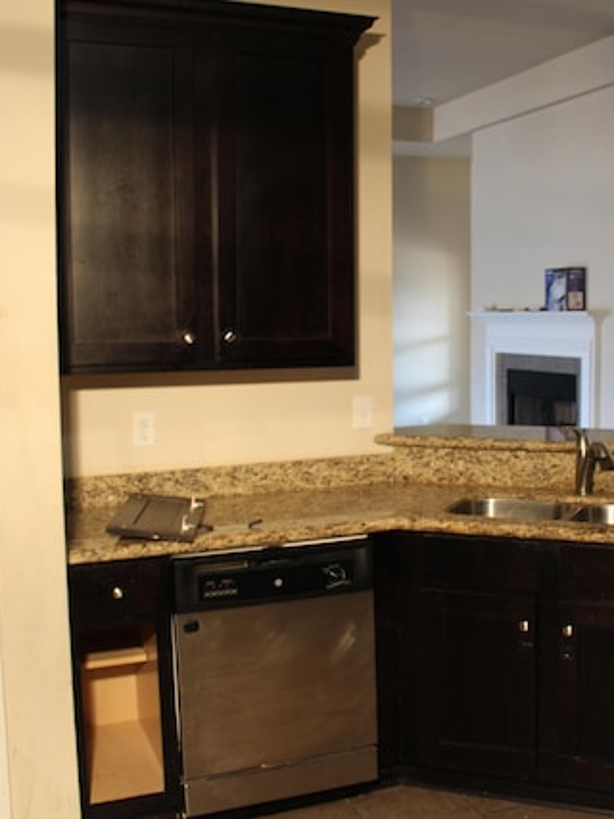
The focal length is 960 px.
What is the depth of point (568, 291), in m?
6.564
